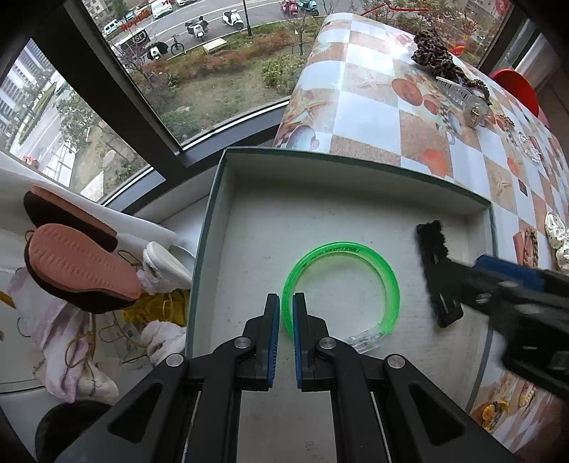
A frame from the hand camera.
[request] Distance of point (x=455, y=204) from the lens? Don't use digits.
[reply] One hundred thirty-six millimetres.
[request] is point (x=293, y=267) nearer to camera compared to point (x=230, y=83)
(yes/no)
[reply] Yes.
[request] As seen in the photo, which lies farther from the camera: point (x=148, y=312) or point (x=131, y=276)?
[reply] Point (x=148, y=312).
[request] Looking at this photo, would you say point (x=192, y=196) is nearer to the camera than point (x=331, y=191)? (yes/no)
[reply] No.
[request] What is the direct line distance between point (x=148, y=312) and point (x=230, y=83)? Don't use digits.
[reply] One thousand four hundred eighty-eight millimetres.
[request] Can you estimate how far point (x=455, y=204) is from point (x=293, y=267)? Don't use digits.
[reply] One hundred thirty-eight millimetres.
